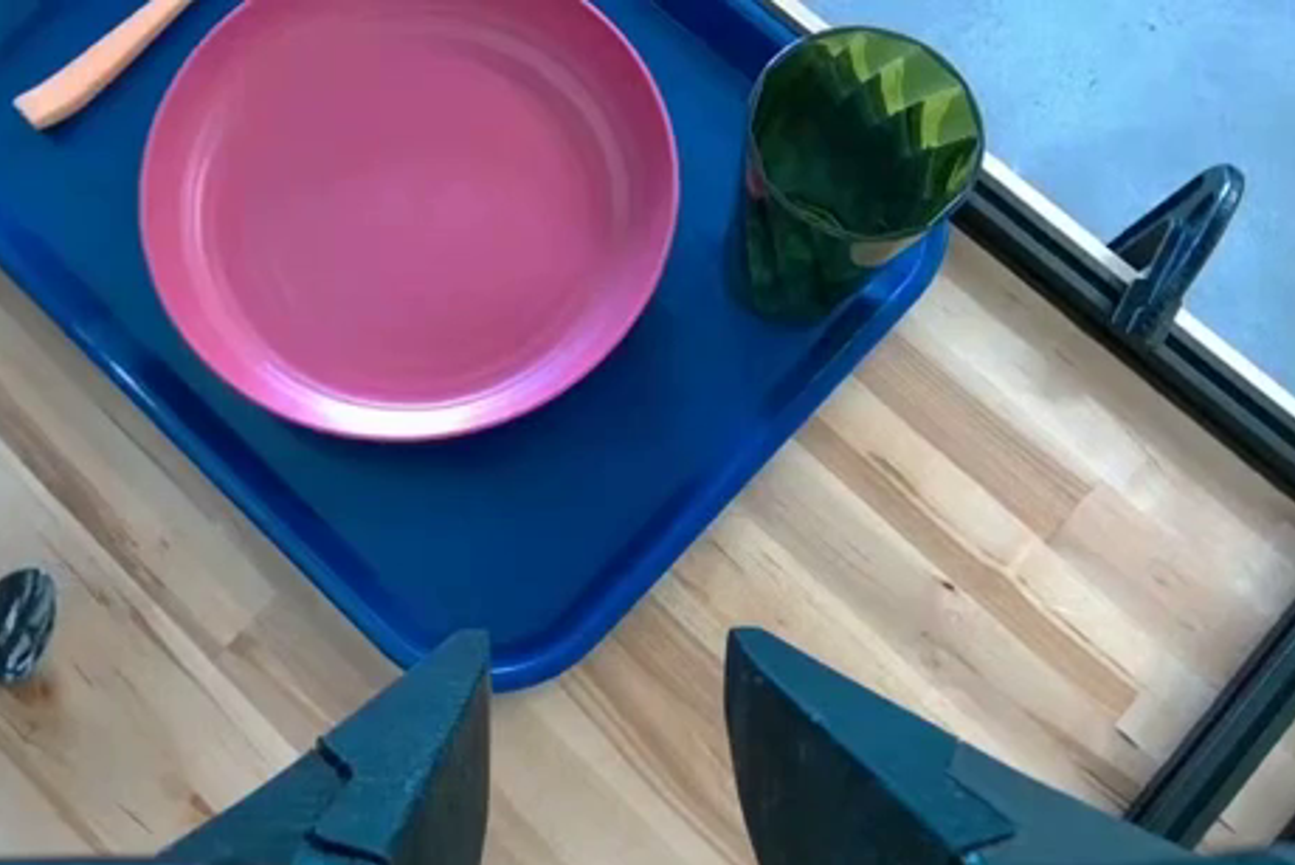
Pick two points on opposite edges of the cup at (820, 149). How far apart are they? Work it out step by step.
Real size ≈ 8.6 cm
Edge pixels: (762, 78), (901, 248)
Apparent size = √((901 - 762)² + (248 - 78)²) = 220 px
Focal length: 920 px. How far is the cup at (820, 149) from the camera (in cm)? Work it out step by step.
Distance = focal length × real size / apparent size = 920 × 8.6 / 220 = 36.0 cm
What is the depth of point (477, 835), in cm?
9.2
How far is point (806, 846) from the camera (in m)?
0.083
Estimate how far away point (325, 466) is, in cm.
44.0
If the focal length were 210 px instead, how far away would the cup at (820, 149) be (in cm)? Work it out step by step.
Distance = focal length × real size / apparent size = 210 × 8.6 / 220 = 8.2 cm
